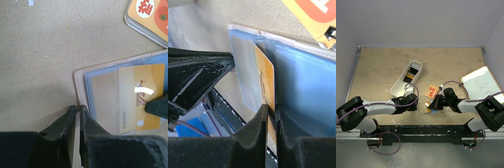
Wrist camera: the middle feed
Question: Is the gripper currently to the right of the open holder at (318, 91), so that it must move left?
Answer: nope

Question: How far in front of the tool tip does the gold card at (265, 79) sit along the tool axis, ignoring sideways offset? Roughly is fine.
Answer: 1 centimetre

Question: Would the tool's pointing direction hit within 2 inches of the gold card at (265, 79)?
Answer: yep

